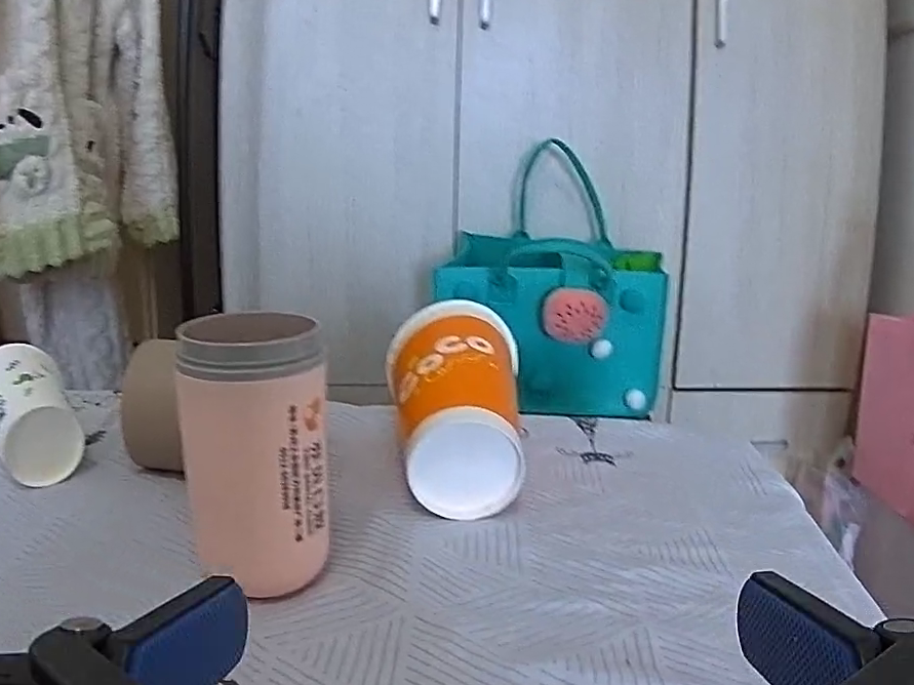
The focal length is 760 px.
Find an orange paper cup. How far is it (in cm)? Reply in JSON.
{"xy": [449, 367], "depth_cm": 41.7}
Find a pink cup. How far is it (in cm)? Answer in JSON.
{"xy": [250, 376], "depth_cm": 27.2}
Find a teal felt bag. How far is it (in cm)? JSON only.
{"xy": [586, 308], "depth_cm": 92.3}
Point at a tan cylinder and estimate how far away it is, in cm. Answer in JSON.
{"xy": [148, 386], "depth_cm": 38.5}
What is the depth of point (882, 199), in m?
1.143
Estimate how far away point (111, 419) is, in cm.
48.4
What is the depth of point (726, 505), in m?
0.419
